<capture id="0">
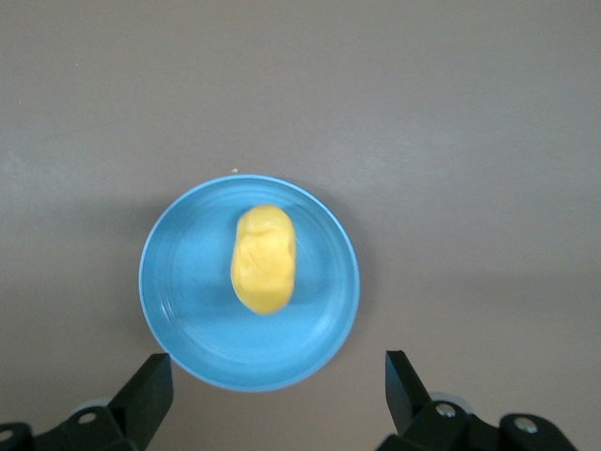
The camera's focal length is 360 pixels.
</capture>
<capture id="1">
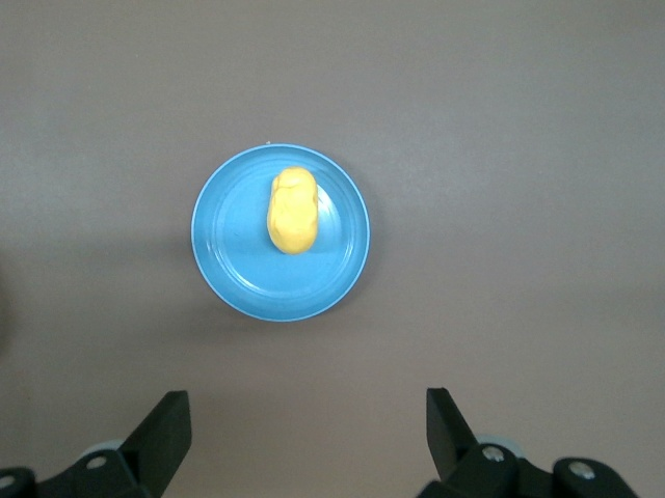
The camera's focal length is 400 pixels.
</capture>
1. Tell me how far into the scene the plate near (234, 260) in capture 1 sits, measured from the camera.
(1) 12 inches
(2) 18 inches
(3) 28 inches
2
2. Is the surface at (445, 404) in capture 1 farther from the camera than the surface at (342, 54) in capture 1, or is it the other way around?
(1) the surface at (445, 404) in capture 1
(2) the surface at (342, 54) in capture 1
2
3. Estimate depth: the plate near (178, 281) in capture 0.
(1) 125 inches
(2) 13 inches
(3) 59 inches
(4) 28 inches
2
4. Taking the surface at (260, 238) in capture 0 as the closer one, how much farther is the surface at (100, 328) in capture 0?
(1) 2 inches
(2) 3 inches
1
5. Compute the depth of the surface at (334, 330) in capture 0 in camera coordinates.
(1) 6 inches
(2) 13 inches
2
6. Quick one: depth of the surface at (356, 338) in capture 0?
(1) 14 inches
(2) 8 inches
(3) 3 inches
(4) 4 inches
1
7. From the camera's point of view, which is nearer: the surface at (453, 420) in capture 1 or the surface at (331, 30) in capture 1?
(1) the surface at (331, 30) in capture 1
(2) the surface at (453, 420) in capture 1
2
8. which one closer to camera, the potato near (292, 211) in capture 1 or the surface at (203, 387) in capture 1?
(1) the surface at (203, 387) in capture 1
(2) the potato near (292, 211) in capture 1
2
